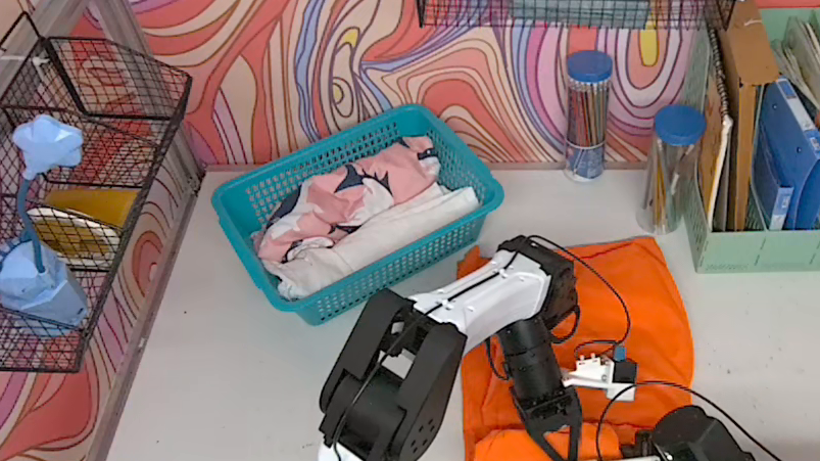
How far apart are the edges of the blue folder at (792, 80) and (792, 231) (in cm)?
20.3
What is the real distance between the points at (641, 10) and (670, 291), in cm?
38.8
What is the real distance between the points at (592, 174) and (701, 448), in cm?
60.1
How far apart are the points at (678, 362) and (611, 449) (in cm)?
18.0
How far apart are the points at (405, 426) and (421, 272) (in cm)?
47.8
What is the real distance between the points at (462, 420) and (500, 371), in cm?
12.6
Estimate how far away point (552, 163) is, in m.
1.259
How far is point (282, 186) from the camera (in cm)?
110.5
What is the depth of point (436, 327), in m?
0.635
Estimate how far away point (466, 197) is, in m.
1.086
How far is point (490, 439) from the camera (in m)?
0.858
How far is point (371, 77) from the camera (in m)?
1.139
